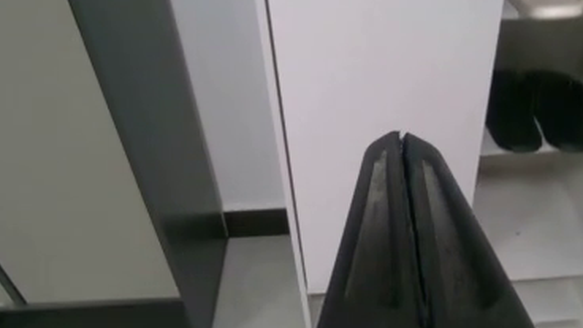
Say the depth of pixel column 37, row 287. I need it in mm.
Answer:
777
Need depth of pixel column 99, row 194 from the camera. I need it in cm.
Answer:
66.8
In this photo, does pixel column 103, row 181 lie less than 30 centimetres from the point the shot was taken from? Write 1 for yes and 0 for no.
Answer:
0
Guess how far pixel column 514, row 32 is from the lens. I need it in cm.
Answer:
79.1
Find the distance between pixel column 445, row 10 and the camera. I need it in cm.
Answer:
50.4
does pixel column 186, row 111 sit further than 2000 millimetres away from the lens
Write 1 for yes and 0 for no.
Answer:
0
